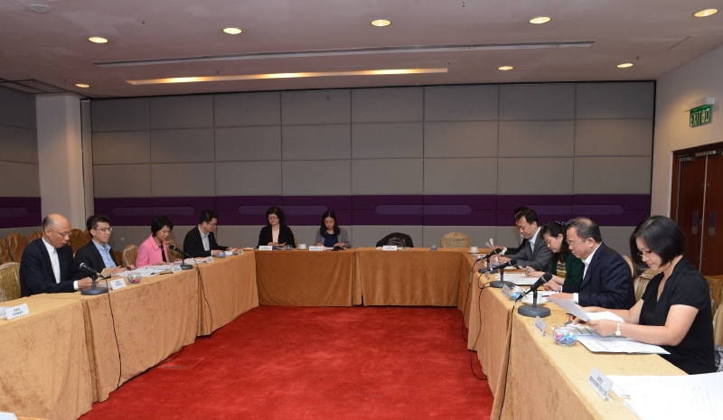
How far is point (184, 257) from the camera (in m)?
4.053
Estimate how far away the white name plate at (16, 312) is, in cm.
235.2
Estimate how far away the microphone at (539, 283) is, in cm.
233.8
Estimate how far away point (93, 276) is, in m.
2.922
